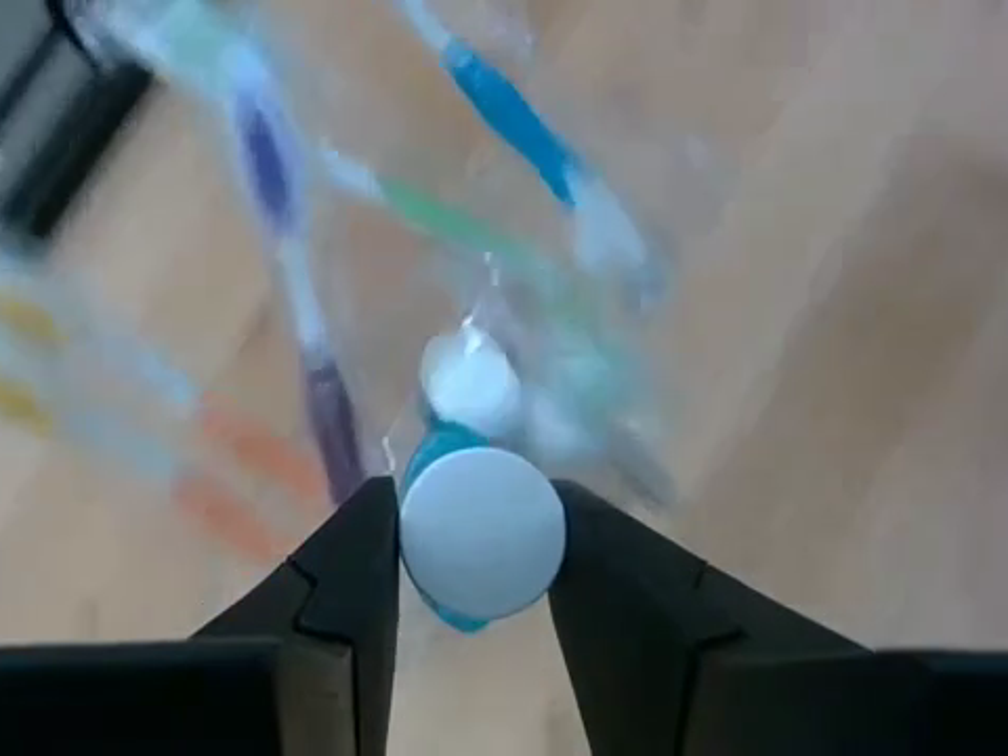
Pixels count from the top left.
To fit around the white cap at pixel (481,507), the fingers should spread 2.2 centimeters.
